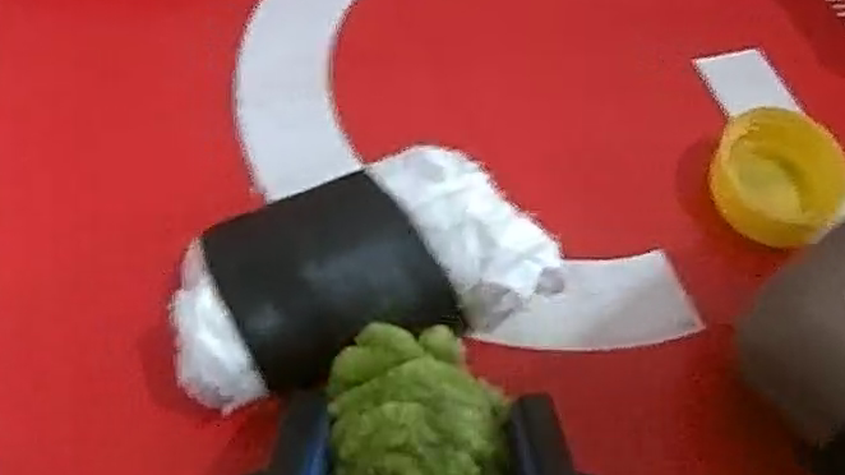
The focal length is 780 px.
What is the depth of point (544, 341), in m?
0.139
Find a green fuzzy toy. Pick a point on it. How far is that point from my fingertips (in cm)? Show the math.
Where the fingertips would meet: at (420, 422), depth ≈ 13.1 cm
Green fuzzy toy: at (421, 466), depth ≈ 9.9 cm
Forward = object depth − fingertip depth = 9.9 − 13.1 = -3.2 cm
Right of the fingertips ≈ 0.0 cm
Down from the fingertips ≈ -0.2 cm
Total distance = √(forward² + right² + down²) = √((-3.2)² + 0.0² + (-0.2)²) = 3.2 cm
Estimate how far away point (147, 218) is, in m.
0.146
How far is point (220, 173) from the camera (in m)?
0.154
